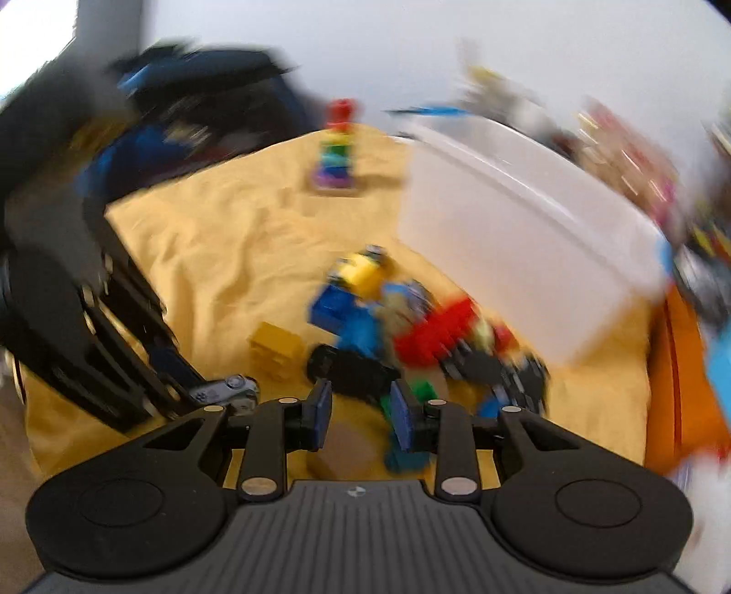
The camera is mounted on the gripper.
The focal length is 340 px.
distance from camera to pixel (343, 138)?
1: 37.5 cm 2: 80.7 cm 3: 173.7 cm
1
I'm wondering how far pixel (432, 239) is from pixel (623, 223).
1: 39.2 cm 2: 12.3 cm 3: 22.0 cm
3
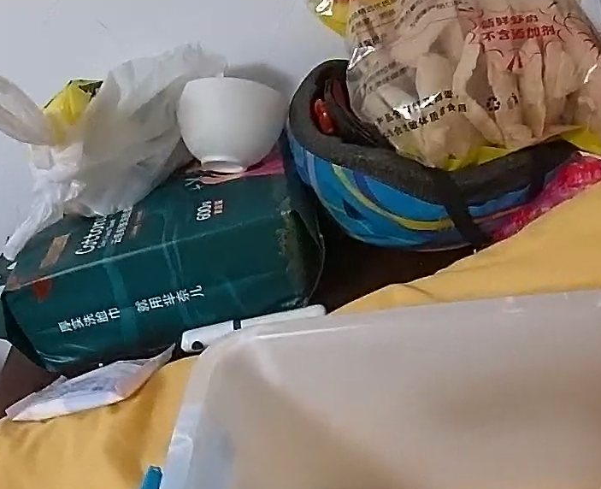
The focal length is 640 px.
distance from camera to pixel (247, 38)?
1: 58.8 cm 2: 31.5 cm 3: 16.8 cm 4: 110.0 cm
1
I'm wondering how far pixel (446, 26) is from pixel (49, 187).
1: 33.4 cm 2: 58.2 cm
1
